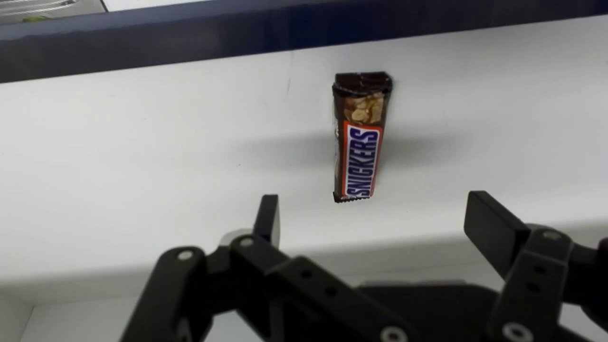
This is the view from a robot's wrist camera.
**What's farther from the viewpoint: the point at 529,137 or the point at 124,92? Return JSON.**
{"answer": "point at 529,137"}

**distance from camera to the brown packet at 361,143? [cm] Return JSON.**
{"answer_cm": 22.5}

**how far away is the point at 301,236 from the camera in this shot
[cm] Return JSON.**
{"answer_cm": 34.4}

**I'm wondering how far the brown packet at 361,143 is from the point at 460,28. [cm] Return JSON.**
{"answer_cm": 8.5}

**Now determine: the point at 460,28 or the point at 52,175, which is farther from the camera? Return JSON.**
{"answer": "point at 52,175"}

